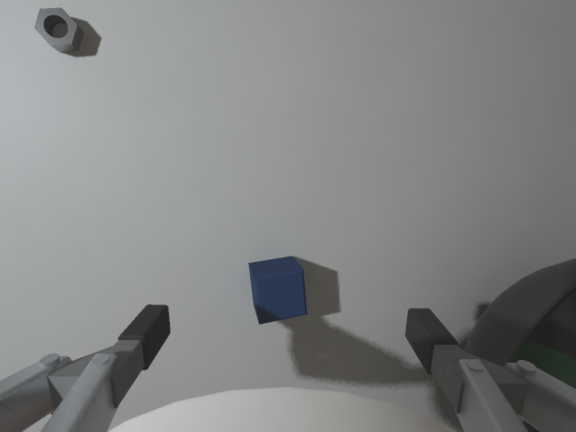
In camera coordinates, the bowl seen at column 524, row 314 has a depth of eighteen centimetres.
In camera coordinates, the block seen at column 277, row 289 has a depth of seventeen centimetres.
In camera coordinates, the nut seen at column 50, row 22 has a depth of fifteen centimetres.
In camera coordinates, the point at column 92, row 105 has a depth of sixteen centimetres.
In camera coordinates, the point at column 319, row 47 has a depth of eighteen centimetres.
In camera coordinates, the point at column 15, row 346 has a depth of seventeen centimetres.
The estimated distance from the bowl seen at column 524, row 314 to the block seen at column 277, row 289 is fourteen centimetres.
